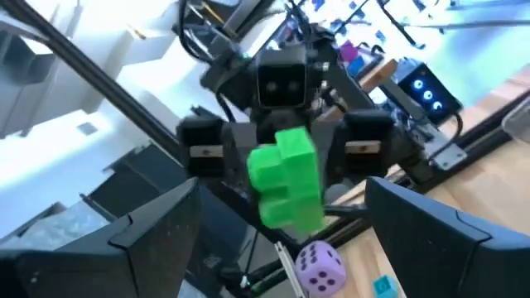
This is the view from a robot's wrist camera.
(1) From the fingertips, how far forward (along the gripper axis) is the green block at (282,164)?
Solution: approximately 3.9 cm
